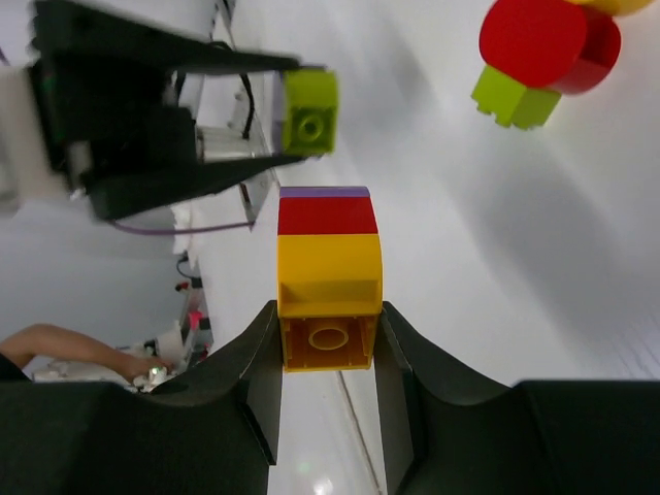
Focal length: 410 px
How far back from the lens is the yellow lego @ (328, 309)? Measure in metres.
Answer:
0.125
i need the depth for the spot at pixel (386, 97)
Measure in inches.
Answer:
13.6
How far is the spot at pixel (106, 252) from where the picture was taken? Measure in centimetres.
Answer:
130.9
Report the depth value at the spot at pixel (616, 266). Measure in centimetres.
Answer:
19.9
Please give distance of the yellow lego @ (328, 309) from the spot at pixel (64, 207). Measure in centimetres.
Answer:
124.7
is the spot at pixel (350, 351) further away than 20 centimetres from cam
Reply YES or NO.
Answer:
NO
